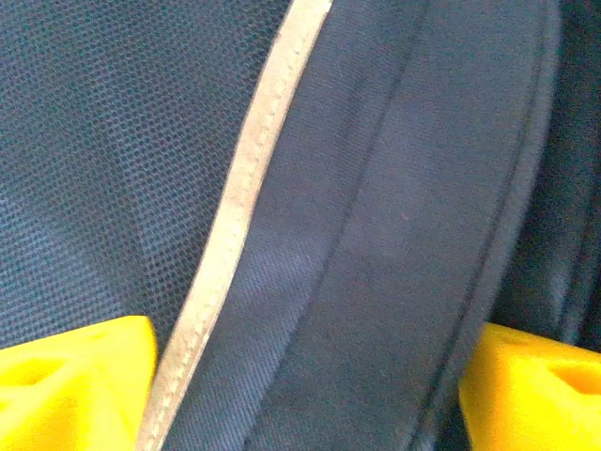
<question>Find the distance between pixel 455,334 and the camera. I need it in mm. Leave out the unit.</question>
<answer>77</answer>
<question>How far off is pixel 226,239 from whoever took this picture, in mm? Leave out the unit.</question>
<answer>94</answer>
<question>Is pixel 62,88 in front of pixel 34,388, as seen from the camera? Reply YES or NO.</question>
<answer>NO.</answer>
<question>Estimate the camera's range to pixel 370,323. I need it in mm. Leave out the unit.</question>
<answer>82</answer>
